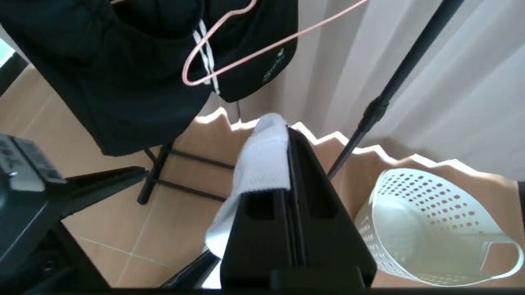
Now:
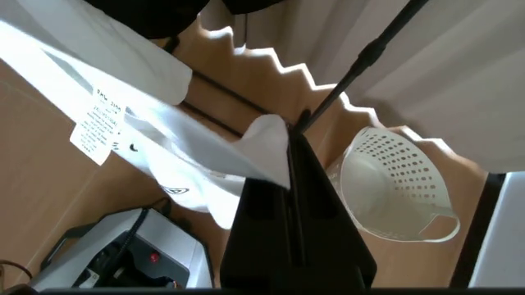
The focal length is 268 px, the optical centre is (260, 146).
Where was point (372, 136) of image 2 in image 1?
[390, 177]
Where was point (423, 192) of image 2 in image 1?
[463, 221]
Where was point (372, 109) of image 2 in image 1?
[378, 146]
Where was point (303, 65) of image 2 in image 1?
[299, 123]
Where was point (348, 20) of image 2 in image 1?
[332, 77]
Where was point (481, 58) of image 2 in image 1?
[469, 80]
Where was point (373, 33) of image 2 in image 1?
[359, 82]
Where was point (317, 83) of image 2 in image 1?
[317, 137]
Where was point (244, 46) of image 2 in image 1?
[239, 121]
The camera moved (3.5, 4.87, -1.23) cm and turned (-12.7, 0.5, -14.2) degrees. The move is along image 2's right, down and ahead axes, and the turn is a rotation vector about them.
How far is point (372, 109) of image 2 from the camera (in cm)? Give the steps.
Match in image 1: (378, 146)
Lens distortion: small
Corrected for the turn = (378, 146) rotated by (12.7, -0.5, 14.2) degrees = (380, 116)
Parallax in x = 380 - 372 = 8 px, too small to triangulate
Depth: about 136.8 cm
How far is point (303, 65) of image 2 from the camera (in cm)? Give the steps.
Match in image 1: (299, 123)
Lens distortion: small
Corrected for the turn = (299, 123) rotated by (12.7, -0.5, 14.2) degrees = (310, 72)
Parallax in x = 310 - 303 = 7 px, too small to triangulate
Depth: about 137.0 cm
